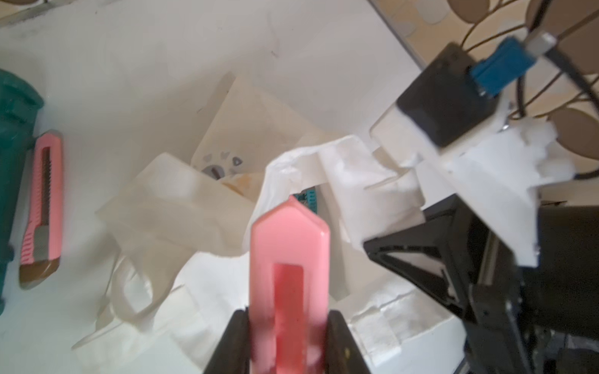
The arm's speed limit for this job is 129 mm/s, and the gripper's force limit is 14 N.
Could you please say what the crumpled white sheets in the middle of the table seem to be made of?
They seem to be made of thin paper or tissue.

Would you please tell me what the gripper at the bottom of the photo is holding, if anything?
A pink object with a pointed end

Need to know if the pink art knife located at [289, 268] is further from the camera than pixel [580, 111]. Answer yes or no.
no

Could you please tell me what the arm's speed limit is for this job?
129 mm/s

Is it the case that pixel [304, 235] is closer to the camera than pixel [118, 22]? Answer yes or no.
yes

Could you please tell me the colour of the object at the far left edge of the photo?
The object at the far left edge is dark green.

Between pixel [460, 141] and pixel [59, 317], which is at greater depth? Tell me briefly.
Of pixel [460, 141] and pixel [59, 317], the one with the larger depth is pixel [59, 317].

